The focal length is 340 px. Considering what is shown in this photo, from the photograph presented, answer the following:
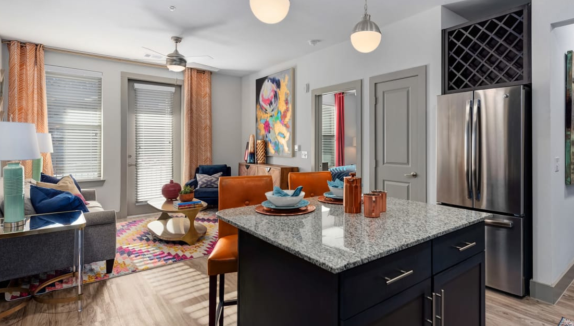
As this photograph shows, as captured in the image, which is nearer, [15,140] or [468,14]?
[15,140]

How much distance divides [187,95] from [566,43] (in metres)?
5.53

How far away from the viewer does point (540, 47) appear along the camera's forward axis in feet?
8.16

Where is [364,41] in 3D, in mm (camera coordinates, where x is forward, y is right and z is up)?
(2116, 490, 745)

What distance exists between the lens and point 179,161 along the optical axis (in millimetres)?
6520

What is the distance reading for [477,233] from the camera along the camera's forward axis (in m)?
1.51

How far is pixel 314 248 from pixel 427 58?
9.74 ft

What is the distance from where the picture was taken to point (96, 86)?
5.87 m

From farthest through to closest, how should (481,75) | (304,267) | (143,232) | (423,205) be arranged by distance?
(143,232) → (481,75) → (423,205) → (304,267)

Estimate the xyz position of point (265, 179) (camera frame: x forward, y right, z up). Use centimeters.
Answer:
(216, -12, -11)

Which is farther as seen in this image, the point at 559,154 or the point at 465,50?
the point at 465,50

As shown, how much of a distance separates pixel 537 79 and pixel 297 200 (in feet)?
7.35

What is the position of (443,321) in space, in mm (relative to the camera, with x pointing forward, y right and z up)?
(1274, 636, -640)

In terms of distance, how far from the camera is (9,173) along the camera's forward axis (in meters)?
2.52

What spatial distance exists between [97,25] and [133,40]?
0.54 m

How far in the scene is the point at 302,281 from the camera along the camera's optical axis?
3.67 feet

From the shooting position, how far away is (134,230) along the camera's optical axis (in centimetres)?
502

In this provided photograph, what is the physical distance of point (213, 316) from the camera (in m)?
1.72

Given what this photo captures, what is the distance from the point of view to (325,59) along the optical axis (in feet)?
15.8

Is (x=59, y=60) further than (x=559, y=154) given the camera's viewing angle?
Yes

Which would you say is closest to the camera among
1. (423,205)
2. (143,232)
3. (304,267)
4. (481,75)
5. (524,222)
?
(304,267)

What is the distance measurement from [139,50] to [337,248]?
5.21 meters

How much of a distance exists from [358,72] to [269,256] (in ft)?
11.3
